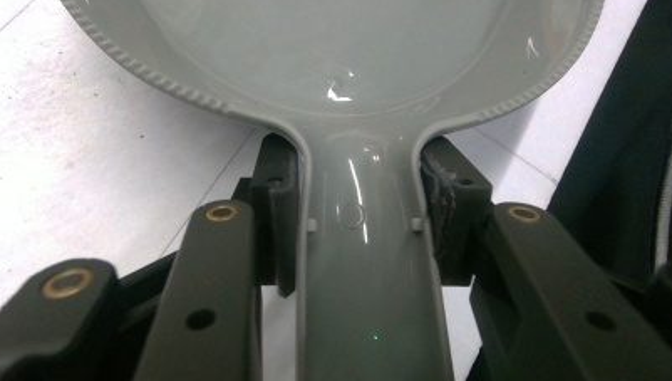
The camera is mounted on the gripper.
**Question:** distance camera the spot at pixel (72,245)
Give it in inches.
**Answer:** 4.4 in.

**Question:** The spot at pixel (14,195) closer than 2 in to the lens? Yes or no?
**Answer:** No.

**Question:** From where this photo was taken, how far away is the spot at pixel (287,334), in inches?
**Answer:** 4.5 in.

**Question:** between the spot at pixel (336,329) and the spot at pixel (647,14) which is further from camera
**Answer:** The spot at pixel (647,14).

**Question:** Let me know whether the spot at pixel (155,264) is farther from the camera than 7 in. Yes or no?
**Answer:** No.

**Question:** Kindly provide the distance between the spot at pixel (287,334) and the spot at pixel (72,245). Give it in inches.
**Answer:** 2.9 in.

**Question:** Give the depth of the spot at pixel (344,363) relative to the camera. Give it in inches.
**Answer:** 3.1 in.

